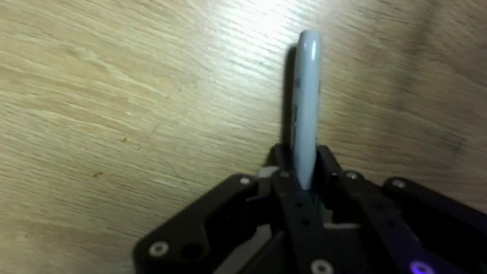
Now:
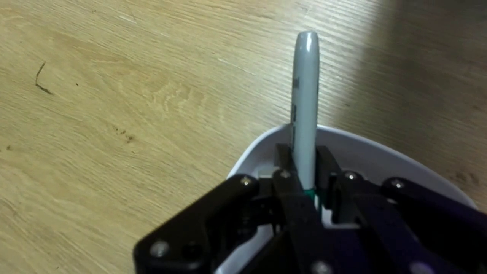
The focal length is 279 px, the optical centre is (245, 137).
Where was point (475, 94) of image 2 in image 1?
out of view
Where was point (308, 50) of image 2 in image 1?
moved
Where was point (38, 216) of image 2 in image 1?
out of view
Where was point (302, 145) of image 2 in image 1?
moved
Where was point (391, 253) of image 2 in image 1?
on the gripper
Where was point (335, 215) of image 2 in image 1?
on the gripper
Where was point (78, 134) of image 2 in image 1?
out of view
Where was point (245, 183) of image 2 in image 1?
on the gripper
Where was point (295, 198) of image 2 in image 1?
on the gripper
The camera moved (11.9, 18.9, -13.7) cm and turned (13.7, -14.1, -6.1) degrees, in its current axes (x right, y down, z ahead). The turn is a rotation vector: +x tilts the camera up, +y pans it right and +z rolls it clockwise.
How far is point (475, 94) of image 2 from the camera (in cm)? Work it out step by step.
Match in image 1: out of view, so can't triangulate
Depth by eye ≈ 24.4 cm
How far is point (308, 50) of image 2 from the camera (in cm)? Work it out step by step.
Match in image 1: it moved, so can't triangulate
Depth by eye ≈ 15.6 cm
